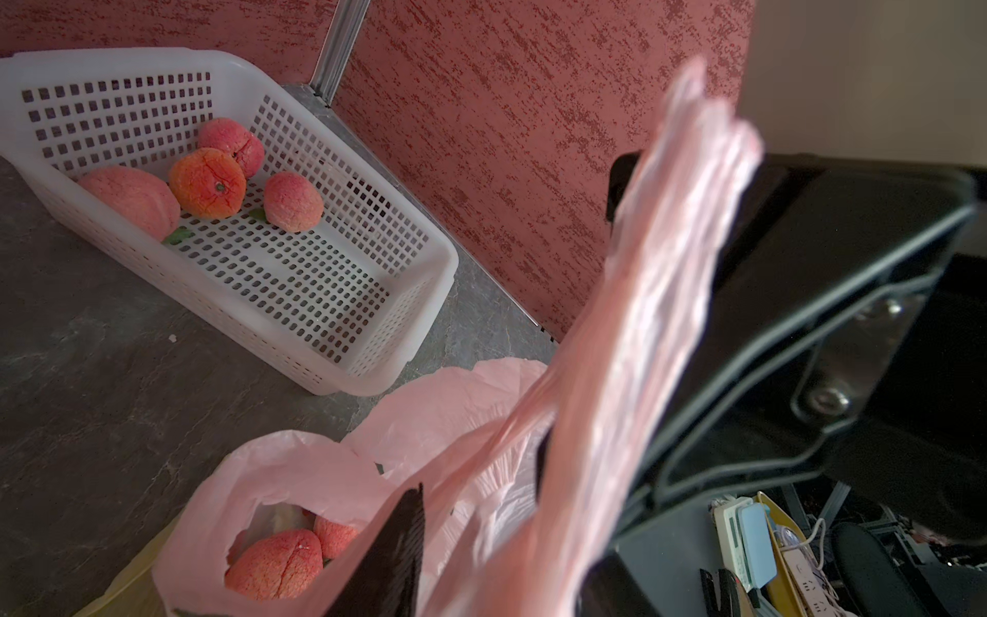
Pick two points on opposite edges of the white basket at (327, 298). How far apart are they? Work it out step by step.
Physical size ≈ 25.7 cm
Opposite edges: (154, 285), (285, 92)
Apparent size = √((285 - 154)² + (285 - 92)²) = 233 px
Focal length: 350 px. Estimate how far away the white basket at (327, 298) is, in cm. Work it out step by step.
Distance = focal length · physical size / apparent size = 350 · 25.7 / 233 = 38.6 cm
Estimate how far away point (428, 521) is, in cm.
9.9
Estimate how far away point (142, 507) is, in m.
0.246
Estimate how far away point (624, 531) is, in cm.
6.1
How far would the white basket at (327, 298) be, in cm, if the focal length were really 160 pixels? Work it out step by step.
Distance = focal length · physical size / apparent size = 160 · 25.7 / 233 = 17.6 cm
